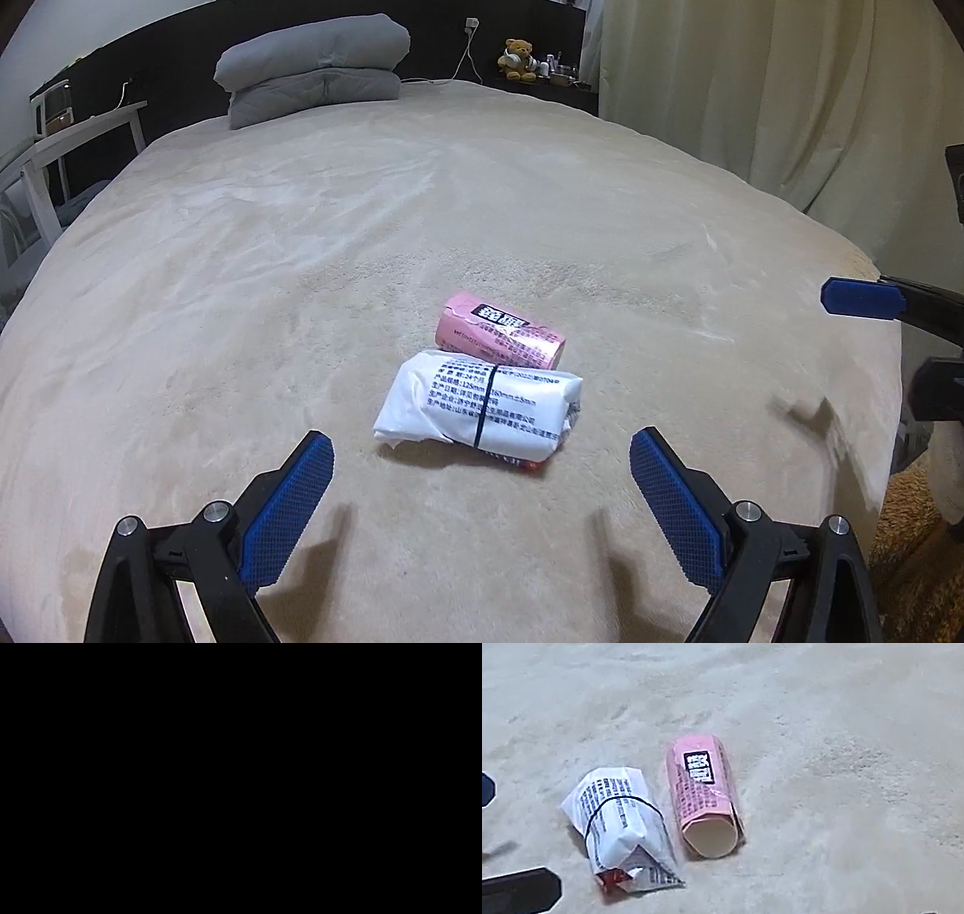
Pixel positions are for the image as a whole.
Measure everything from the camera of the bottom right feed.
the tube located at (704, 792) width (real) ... 31mm
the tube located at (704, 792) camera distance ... 259mm
